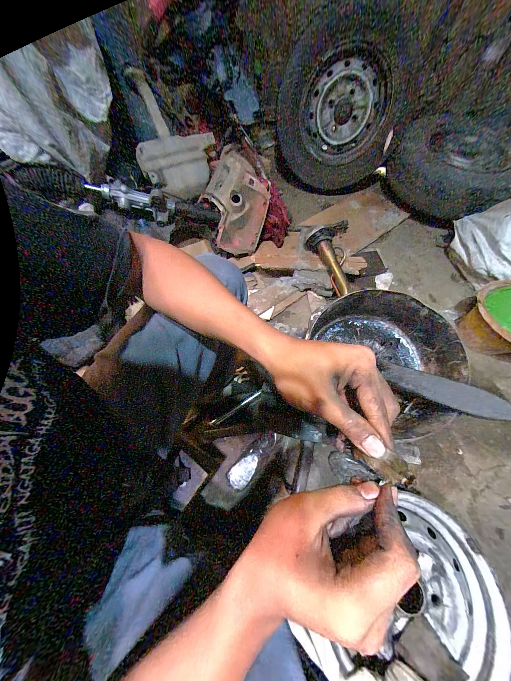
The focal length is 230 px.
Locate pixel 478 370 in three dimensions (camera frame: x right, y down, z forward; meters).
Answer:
(0.776, 0.104, 0.785)

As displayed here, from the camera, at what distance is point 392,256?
3.326ft

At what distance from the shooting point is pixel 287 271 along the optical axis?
32.94 inches

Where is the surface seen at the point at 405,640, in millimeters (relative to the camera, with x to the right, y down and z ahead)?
(285, 567, 428)

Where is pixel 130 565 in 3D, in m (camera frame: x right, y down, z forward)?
(-0.170, 0.305, 0.306)

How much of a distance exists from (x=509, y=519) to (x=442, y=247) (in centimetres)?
92.9

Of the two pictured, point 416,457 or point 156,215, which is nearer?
point 416,457

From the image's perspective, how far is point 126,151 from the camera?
717 mm

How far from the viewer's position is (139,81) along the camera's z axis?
2.163 feet

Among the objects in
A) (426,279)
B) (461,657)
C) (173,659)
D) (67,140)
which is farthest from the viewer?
(426,279)

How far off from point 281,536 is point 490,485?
2.781 ft

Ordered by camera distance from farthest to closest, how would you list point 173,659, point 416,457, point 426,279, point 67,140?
point 426,279 > point 67,140 > point 416,457 > point 173,659

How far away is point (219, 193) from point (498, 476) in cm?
124.6

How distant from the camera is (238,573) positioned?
18.0cm

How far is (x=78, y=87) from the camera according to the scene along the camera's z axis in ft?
1.903

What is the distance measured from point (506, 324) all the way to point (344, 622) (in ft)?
3.245

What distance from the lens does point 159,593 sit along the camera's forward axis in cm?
28.6

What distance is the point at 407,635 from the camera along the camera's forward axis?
0.432 metres

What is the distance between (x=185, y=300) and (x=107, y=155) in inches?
31.00

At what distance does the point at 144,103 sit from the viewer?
697mm

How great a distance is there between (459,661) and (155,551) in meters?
0.593

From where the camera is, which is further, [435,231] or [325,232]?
[435,231]

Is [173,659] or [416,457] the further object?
[416,457]
